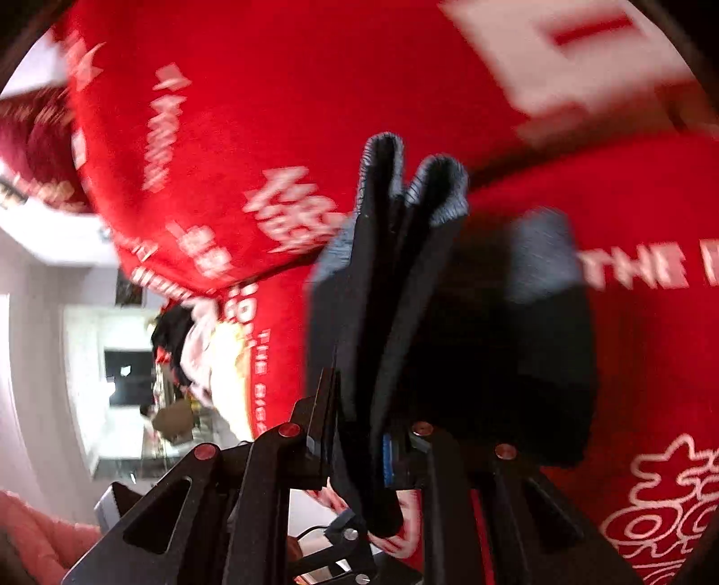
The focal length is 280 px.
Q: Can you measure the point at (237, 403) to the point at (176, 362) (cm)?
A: 90.3
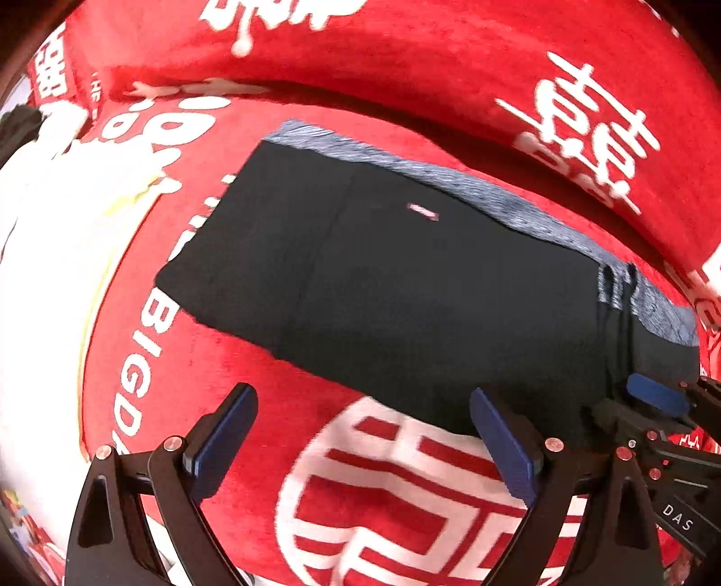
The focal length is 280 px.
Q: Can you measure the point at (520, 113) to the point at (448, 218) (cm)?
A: 13.1
